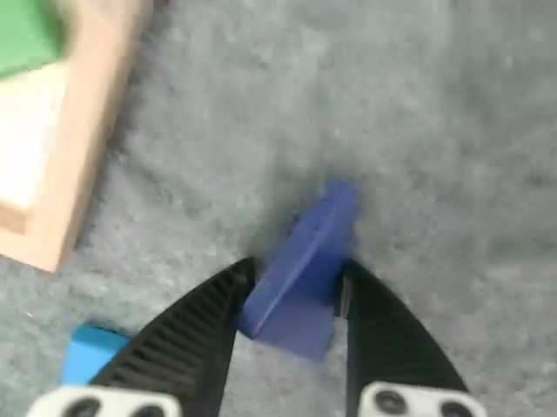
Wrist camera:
[request] Compare the surface at (258, 315) with the surface at (316, 354): which one is closer to the camera?
[reply] the surface at (258, 315)
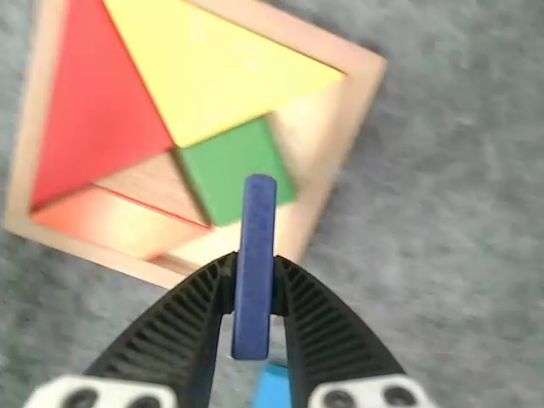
[request] Compare the surface at (456, 240) with the surface at (77, 371): which one is closer to the camera?
[reply] the surface at (456, 240)
